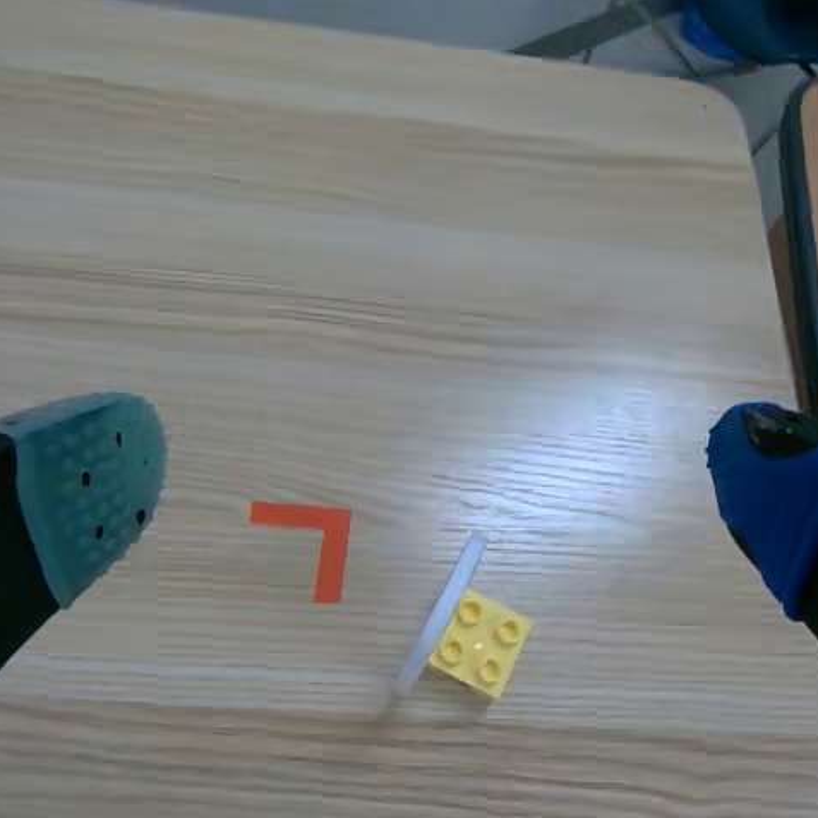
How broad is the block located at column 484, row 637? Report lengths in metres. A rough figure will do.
0.03
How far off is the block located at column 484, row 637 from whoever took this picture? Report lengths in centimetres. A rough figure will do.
26
